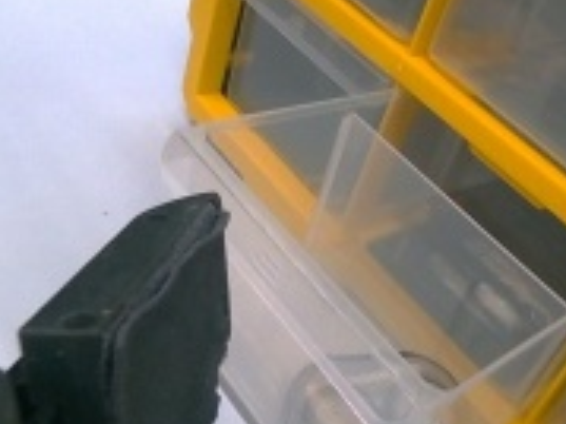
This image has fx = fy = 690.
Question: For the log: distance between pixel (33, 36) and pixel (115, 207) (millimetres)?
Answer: 156 millimetres

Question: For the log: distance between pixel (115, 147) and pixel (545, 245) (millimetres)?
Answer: 231 millimetres

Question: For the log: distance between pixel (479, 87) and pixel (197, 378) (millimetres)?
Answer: 195 millimetres

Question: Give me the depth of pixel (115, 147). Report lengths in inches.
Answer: 14.8 inches

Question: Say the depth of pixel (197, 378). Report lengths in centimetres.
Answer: 8.6 centimetres

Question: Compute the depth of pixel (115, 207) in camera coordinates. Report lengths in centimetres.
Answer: 34.2 centimetres

